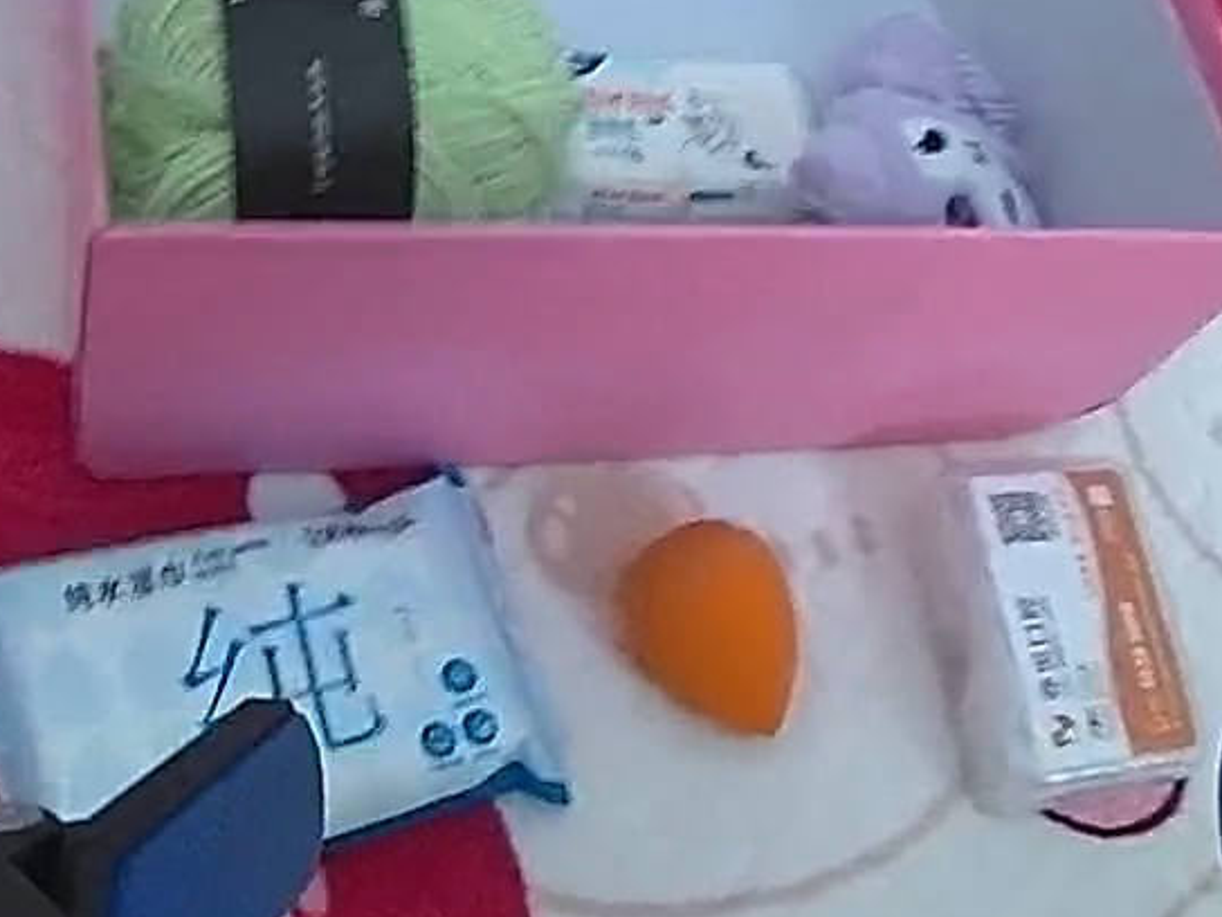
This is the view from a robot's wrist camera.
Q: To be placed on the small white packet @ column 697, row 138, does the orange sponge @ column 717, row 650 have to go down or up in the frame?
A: up
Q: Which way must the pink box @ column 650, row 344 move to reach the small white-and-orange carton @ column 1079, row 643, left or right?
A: right
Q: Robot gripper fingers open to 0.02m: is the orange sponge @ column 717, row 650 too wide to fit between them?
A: yes
